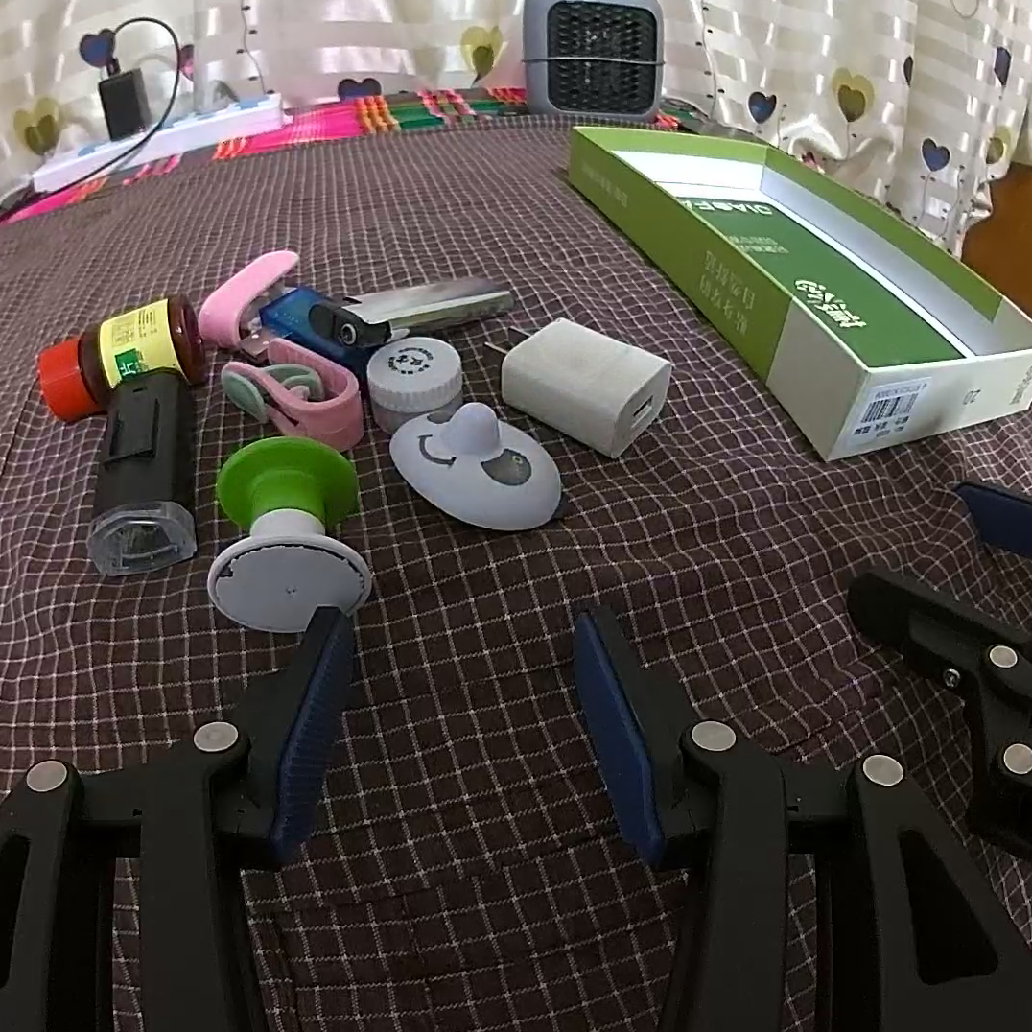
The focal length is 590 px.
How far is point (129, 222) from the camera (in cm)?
30.4
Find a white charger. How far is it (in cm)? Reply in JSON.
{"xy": [597, 388], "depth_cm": 15.0}
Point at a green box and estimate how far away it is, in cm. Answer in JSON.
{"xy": [874, 337], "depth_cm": 19.7}
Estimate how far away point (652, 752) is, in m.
0.07
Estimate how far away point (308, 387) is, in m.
0.16
